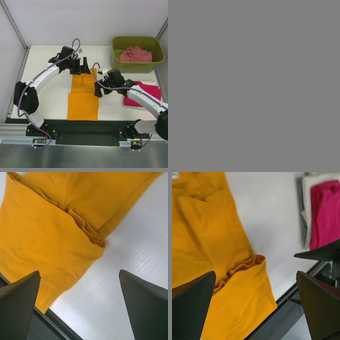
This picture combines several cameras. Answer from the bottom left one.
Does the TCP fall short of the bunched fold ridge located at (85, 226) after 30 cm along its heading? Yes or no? No
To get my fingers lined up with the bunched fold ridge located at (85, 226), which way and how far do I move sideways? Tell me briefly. Just about 1.0 cm to the right.
